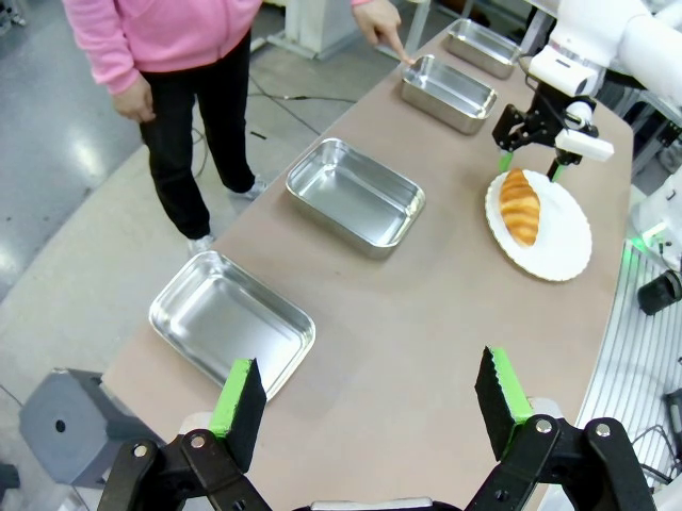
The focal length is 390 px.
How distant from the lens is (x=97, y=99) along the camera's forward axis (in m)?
1.819

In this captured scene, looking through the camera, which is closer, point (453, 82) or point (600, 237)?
point (600, 237)

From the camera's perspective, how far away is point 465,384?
48.6 centimetres

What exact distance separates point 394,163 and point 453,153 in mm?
120

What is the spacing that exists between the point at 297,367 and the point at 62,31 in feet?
11.108

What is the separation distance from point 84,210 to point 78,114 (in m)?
0.730

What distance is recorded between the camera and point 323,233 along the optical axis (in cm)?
55.9

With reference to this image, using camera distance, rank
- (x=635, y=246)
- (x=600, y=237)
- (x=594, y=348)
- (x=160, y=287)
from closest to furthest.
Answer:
(x=594, y=348), (x=600, y=237), (x=635, y=246), (x=160, y=287)

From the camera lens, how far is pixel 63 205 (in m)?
1.521

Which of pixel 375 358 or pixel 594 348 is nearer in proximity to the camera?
pixel 375 358

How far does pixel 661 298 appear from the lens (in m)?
0.677

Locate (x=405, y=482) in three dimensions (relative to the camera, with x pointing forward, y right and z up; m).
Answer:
(0.421, 0.080, -0.275)

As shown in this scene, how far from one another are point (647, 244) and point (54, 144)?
2627 mm

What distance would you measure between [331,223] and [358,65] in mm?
1951

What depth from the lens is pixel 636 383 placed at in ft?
2.165

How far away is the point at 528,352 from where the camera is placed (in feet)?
1.691

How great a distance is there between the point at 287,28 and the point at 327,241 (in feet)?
6.800

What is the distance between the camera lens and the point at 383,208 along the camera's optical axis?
587 millimetres

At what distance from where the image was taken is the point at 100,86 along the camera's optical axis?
1.864m

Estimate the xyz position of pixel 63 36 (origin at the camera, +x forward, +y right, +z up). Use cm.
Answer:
(208.7, -217.7, 176.3)

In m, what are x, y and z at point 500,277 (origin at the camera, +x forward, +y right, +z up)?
(0.564, 0.247, -0.025)

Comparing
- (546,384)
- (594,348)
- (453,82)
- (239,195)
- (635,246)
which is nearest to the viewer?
(546,384)
